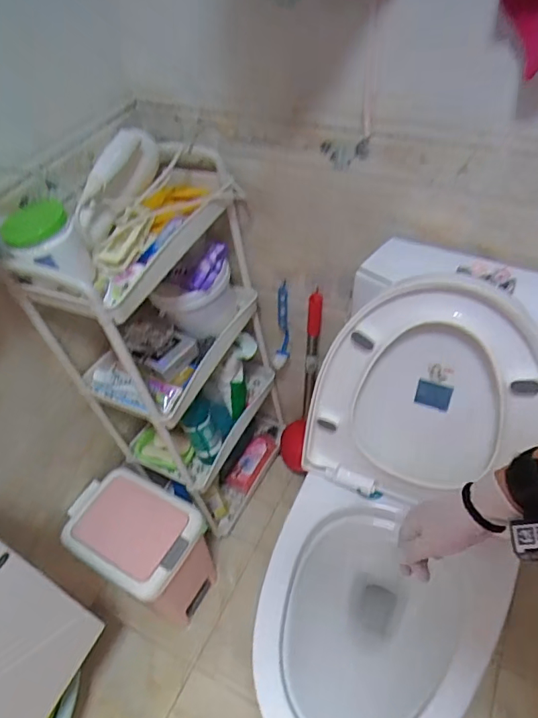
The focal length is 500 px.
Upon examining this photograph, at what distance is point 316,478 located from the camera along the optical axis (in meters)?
0.978

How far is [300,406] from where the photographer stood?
1381mm

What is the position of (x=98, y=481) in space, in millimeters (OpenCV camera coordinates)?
(-375, 269, 1107)

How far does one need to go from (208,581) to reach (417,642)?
512 mm

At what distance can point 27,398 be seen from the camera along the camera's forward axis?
0.875m

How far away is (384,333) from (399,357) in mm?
59

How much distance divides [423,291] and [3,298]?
2.130ft

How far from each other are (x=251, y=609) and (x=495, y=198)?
1.063m

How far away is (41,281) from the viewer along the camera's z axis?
2.232ft

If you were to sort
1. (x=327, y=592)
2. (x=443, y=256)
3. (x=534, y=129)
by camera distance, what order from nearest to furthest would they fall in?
(x=534, y=129), (x=443, y=256), (x=327, y=592)

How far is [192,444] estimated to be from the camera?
111.9 cm

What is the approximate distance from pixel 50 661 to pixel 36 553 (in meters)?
0.250

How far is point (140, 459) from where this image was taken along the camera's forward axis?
112.9 cm

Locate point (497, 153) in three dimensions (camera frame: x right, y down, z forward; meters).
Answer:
(0.305, -0.274, 0.672)

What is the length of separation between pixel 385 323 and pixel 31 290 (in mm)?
512

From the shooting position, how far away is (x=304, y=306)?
3.545 ft

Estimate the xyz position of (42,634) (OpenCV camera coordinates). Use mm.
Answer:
(-343, 417, 762)

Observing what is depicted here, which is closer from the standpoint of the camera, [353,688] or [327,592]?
[353,688]

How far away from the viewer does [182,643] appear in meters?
1.173

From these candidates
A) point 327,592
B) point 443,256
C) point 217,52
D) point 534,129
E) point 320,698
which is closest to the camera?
point 534,129

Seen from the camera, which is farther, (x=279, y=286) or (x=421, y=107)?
(x=279, y=286)

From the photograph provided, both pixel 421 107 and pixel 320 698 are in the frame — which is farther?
pixel 320 698

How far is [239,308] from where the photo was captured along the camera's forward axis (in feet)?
3.519
